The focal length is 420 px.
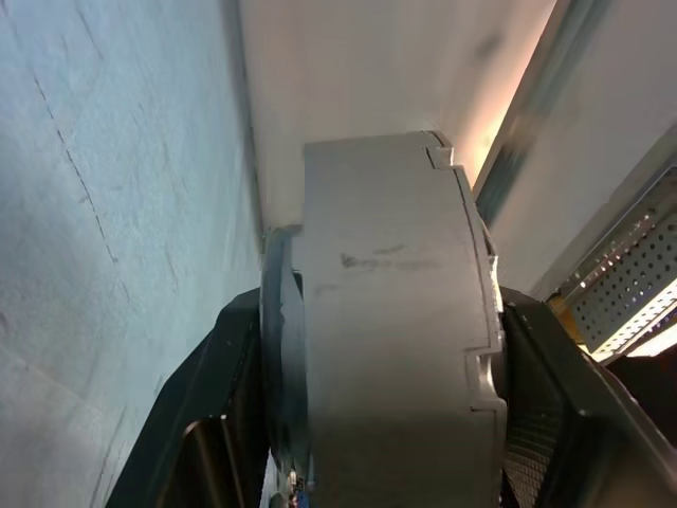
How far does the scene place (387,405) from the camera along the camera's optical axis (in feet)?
0.212

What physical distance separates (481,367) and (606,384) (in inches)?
0.71

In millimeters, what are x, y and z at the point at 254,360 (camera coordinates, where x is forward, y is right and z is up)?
(73, -15, -18)

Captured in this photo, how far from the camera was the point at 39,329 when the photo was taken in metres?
0.126

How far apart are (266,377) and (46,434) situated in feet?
0.317

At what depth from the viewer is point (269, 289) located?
0.076 metres

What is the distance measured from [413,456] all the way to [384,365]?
0.051 feet

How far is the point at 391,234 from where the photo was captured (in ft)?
0.245

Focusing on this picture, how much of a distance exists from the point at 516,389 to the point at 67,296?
0.468 feet

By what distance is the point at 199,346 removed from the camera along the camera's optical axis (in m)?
0.075

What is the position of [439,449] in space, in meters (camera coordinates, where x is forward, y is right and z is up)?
(0.066, 0.016, -0.031)

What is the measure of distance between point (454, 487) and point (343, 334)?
1.23 inches

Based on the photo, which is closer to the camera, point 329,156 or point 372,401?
point 372,401

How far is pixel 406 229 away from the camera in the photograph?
0.247 feet

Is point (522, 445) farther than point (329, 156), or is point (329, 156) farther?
point (329, 156)

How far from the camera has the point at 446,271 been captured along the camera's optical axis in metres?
0.071

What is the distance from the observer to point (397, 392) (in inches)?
2.55

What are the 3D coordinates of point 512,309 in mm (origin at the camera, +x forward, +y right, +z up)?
(83, 35, -11)

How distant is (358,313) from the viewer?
67 millimetres
